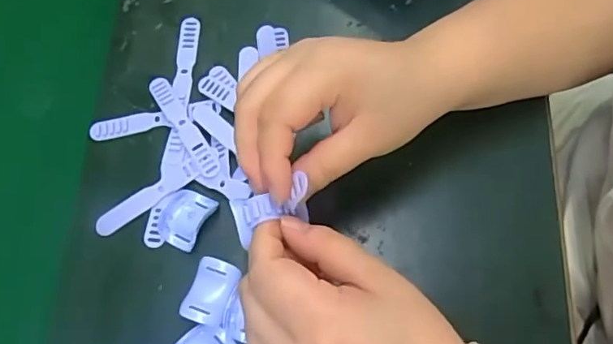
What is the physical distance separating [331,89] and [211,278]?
150mm

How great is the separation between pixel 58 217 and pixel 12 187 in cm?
8.0

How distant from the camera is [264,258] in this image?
24.7 centimetres

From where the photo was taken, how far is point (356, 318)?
0.754 ft

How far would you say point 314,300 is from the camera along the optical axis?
22.8 cm

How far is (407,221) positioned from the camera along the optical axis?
0.358m

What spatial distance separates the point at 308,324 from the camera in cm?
22.4

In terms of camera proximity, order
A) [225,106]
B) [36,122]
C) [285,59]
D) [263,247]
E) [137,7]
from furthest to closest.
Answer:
1. [36,122]
2. [137,7]
3. [225,106]
4. [285,59]
5. [263,247]

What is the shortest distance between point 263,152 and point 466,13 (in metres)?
0.169

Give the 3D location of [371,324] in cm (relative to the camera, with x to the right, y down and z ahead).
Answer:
(2.9, 6.7, 23.2)

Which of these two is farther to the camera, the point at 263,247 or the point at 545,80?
the point at 545,80

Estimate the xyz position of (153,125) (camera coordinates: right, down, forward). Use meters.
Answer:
(-0.111, -0.034, 0.393)

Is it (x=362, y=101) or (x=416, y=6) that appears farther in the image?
(x=416, y=6)

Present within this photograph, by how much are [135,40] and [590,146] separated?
38.3 centimetres

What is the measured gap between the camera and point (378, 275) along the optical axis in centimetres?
25.4

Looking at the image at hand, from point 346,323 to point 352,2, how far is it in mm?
276

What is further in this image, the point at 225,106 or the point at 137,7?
the point at 137,7

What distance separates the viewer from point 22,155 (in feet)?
2.793

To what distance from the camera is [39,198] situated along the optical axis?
868 millimetres

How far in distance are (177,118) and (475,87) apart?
0.673 ft

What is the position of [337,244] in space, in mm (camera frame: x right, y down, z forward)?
(15, 36, 262)

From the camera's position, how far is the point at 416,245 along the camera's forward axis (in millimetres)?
354

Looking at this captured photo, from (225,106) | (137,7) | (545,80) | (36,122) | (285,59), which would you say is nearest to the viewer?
(285,59)
